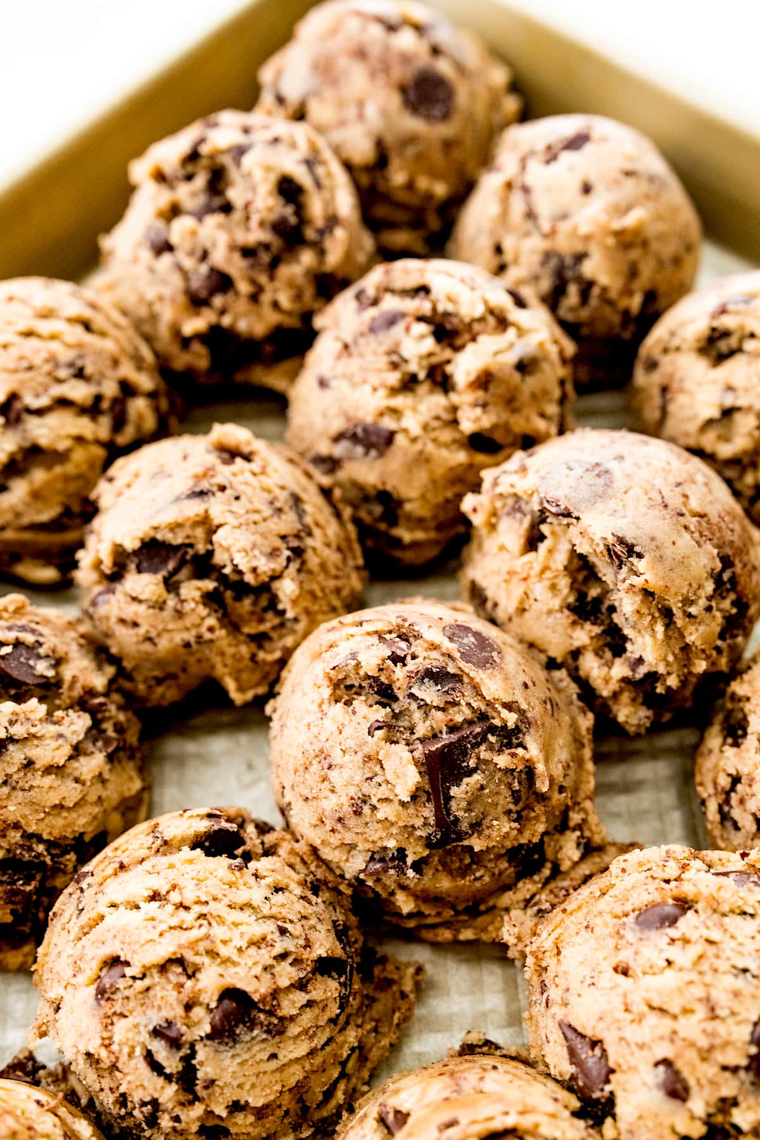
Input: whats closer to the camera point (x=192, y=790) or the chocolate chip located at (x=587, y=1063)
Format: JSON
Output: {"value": "chocolate chip located at (x=587, y=1063)"}
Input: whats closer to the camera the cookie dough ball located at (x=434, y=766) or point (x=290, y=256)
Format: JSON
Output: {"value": "cookie dough ball located at (x=434, y=766)"}
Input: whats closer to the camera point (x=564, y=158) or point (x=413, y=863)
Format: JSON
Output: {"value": "point (x=413, y=863)"}
